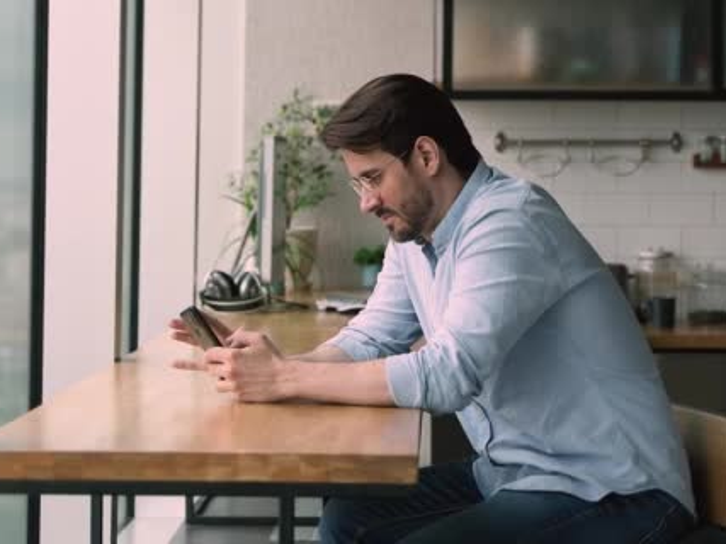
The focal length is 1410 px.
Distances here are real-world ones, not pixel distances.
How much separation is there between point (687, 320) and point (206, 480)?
11.2 feet

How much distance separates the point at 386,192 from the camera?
2.57 m

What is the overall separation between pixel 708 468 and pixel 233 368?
0.83 m

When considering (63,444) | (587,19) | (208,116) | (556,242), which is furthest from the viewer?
(208,116)

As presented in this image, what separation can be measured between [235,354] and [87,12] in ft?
6.52

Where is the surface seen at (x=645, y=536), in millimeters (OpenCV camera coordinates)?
(464, 434, 2319)

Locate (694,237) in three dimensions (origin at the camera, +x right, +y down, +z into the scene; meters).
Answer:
(1.24, -0.13, 5.30)

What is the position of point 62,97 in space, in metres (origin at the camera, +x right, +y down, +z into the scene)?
(-0.86, -0.50, 4.05)

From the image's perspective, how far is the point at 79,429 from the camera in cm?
219

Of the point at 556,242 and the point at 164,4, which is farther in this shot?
the point at 164,4

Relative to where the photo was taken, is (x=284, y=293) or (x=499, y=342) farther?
(x=284, y=293)

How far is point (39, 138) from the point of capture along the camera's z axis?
3520mm

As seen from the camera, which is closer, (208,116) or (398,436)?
(398,436)

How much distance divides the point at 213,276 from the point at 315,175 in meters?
1.09

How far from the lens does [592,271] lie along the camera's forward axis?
2.46m

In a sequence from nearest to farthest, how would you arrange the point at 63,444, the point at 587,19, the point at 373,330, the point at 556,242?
the point at 63,444, the point at 556,242, the point at 373,330, the point at 587,19

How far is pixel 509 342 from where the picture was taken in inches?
92.3

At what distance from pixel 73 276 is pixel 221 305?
0.47 meters

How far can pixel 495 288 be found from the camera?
2.34m

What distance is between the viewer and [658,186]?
5.30 m

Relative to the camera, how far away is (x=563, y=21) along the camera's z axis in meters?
4.93

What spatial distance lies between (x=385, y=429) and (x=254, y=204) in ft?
10.6

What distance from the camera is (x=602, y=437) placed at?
7.87 feet
